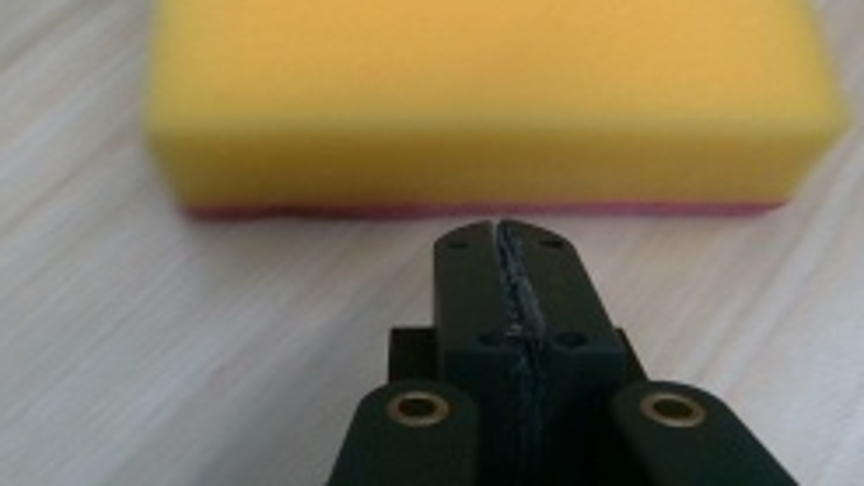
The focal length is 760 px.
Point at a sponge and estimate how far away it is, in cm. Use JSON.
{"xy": [484, 12], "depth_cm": 12.4}
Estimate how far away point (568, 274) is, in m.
0.09
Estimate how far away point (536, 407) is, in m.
0.08
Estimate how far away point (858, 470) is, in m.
0.12
